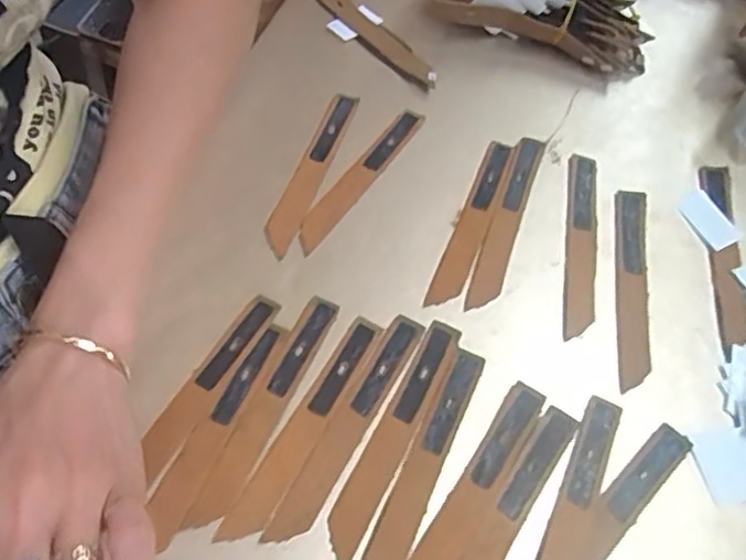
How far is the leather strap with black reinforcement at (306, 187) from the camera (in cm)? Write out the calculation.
Edges: (348, 96), (271, 250)
Actual size ~ 10.4 cm
Apparent size = sqrt((348 - 271)**2 + (250 - 96)**2) = 172 px
Focal length ~ 670 px
Depth = focal length * actual size / apparent size = 670 * 10.4 / 172 = 40.5 cm
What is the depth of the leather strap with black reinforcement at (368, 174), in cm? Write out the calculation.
Edges: (415, 113), (300, 244)
Actual size ~ 10.5 cm
Apparent size = sqrt((415 - 300)**2 + (244 - 113)**2) = 174 px
Depth = focal length * actual size / apparent size = 670 * 10.5 / 174 = 40.4 cm
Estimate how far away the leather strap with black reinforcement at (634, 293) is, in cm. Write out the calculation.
Edges: (628, 191), (634, 388)
Actual size ~ 11.0 cm
Apparent size = sqrt((634 - 628)**2 + (388 - 191)**2) = 197 px
Depth = focal length * actual size / apparent size = 670 * 11.0 / 197 = 37.4 cm
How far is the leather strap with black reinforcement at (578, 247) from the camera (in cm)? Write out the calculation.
Edges: (584, 156), (578, 335)
Actual size ~ 10.4 cm
Apparent size = sqrt((584 - 578)**2 + (335 - 156)**2) = 179 px
Depth = focal length * actual size / apparent size = 670 * 10.4 / 179 = 38.9 cm
